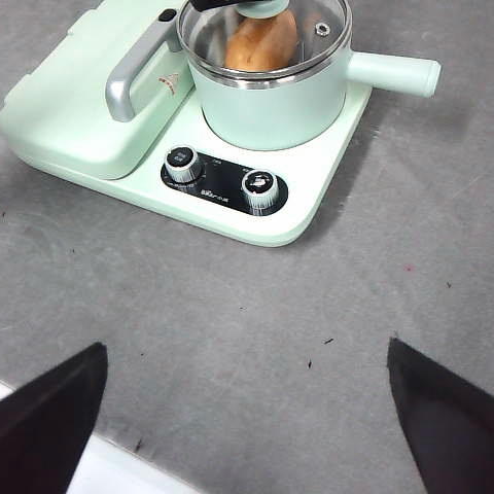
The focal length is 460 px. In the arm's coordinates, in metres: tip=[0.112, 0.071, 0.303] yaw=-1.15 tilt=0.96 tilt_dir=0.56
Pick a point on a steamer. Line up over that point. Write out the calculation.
Steamer: pixel (270, 103)
Going straight down, the gripper lands at: (314, 485)
Gap right in the image ≈ -0.012 m
Gap up in the image ≈ 0.288 m
Image right, in the arm's axes = (cos(yaw), sin(yaw)) = (cos(-1.15), sin(-1.15)) = (0.408, -0.913)
Image up, in the arm's axes = (-sin(yaw), cos(yaw)) = (0.913, 0.408)
Move = gap right × image right + gap up × image up = -0.012 × (0.408, -0.913) + 0.288 × (0.913, 0.408) = (0.258, 0.128) m
New position = tip + move = (0.112, 0.071) + (0.258, 0.128) = (0.370, 0.199) m
Distance to move = √(0.258² + 0.128²) = 0.288 m
Lined up already (within 0.02 m)? 0.288 ≥ 0.02, so no
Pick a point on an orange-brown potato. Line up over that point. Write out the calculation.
Orange-brown potato: pixel (259, 40)
Going straight down, the gripper lands at: (314, 485)
Gap right in the image ≈ -0.017 m
Gap up in the image ≈ 0.348 m
Image right, in the arm's axes = (cos(yaw), sin(yaw)) = (cos(-1.15), sin(-1.15)) = (0.408, -0.913)
Image up, in the arm's axes = (-sin(yaw), cos(yaw)) = (0.913, 0.408)
Move = gap right × image right + gap up × image up = -0.017 × (0.408, -0.913) + 0.348 × (0.913, 0.408) = (0.311, 0.158) m
New position = tip + move = (0.112, 0.071) + (0.311, 0.158) = (0.423, 0.229) m
Distance to move = √(0.311² + 0.158²) = 0.349 m
Lined up already (within 0.02 m)? 0.349 ≥ 0.02, so no
